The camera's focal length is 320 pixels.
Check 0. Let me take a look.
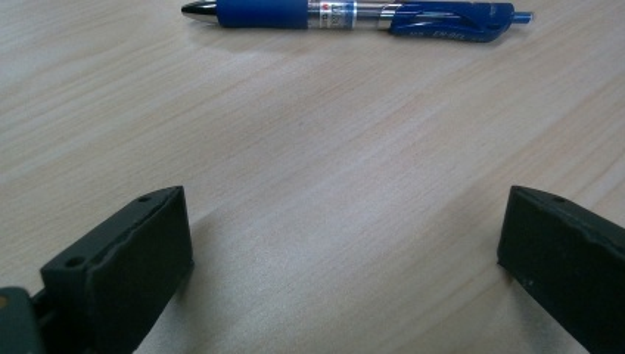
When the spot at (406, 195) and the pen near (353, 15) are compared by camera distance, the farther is the pen near (353, 15).
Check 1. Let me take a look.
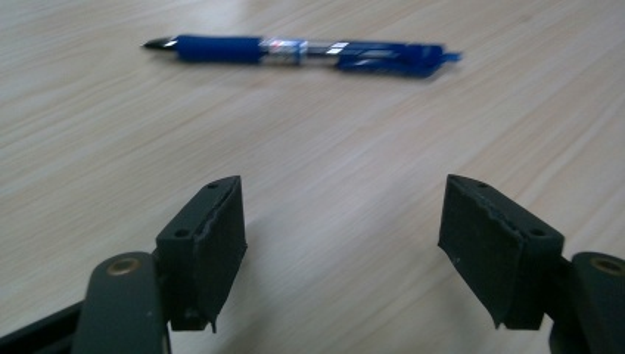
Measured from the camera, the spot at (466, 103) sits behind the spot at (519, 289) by 8.4 centimeters.
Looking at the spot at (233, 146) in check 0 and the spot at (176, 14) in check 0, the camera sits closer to the spot at (233, 146) in check 0.
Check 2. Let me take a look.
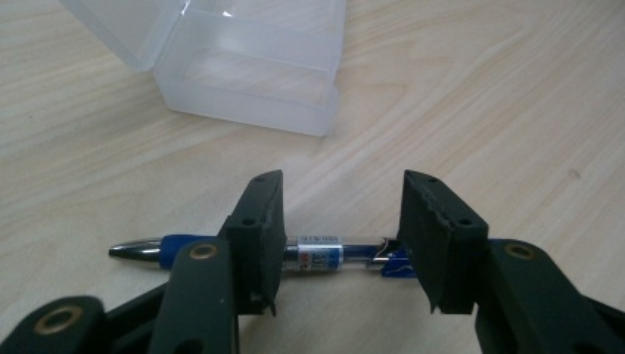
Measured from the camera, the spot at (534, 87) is 18.5 centimeters away.
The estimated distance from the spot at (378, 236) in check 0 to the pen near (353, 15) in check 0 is 9.5 centimeters.
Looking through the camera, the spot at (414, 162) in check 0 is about 11.4 centimeters away.
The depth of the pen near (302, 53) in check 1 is 15.0 centimeters.
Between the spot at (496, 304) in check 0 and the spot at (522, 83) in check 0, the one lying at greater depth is the spot at (522, 83) in check 0.
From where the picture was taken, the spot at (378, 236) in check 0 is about 10.2 centimeters away.
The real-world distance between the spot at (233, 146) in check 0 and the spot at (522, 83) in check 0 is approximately 12.0 centimeters.
